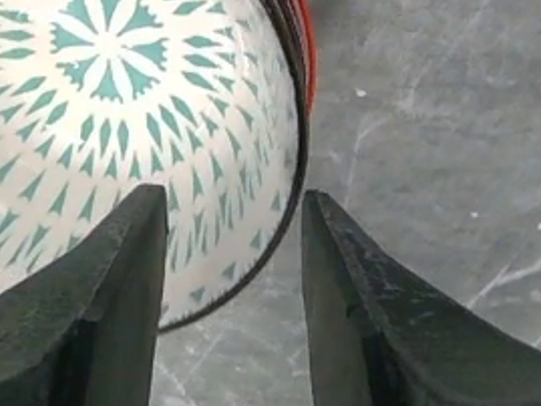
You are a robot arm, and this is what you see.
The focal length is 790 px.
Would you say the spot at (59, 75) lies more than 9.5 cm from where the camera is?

Yes

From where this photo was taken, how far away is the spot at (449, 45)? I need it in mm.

245

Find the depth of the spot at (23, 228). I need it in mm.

207

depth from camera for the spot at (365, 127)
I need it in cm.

26.2

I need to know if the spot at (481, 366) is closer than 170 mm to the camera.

Yes

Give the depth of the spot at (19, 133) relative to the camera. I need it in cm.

21.1

